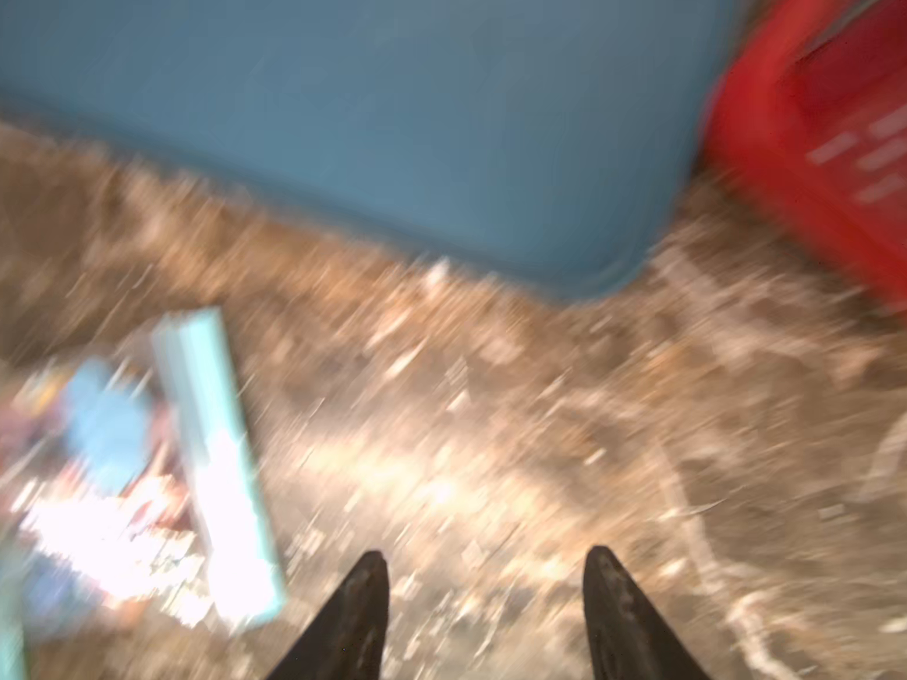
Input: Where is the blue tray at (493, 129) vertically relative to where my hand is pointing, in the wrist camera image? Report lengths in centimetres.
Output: 9 centimeters up
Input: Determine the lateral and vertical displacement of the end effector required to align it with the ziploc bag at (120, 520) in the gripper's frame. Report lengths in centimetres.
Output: 19 centimeters to the left; 8 centimeters down
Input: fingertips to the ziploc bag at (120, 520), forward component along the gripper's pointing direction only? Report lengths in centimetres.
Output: approximately 8 centimeters
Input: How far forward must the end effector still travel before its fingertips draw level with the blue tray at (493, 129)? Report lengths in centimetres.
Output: approximately 14 centimeters
